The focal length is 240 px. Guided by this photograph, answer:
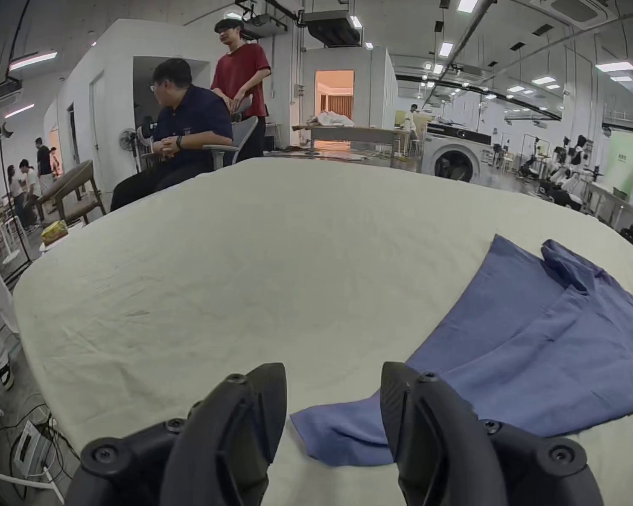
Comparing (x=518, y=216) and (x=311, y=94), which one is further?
(x=311, y=94)

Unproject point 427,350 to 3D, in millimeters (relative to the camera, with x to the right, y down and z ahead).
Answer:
(104, 92, 199)

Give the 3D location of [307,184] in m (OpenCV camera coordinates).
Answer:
(-0.029, -0.203, 0.699)

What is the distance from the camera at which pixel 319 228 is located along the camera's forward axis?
42.7 cm

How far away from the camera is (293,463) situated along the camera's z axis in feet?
0.40

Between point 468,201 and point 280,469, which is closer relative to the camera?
point 280,469

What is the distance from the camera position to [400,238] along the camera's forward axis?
404 mm

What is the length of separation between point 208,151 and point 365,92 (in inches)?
245.27

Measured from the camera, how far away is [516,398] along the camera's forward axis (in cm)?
13.6

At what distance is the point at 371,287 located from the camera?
286 mm

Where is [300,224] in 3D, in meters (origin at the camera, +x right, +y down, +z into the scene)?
(-0.030, -0.052, 0.444)

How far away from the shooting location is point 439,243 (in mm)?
389

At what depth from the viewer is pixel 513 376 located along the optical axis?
155mm

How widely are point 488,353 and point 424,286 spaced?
0.12 m

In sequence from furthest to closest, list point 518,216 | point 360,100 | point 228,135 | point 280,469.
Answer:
point 360,100
point 228,135
point 518,216
point 280,469

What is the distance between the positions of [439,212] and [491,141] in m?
1.75

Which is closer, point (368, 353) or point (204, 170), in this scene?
point (368, 353)

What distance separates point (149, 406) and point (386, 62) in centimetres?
768.1

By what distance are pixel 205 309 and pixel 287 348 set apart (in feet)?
0.35

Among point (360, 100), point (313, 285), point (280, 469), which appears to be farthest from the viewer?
point (360, 100)

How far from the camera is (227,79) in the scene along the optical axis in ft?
5.08

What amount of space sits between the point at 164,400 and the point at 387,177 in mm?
864

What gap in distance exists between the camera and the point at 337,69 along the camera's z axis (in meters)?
5.53
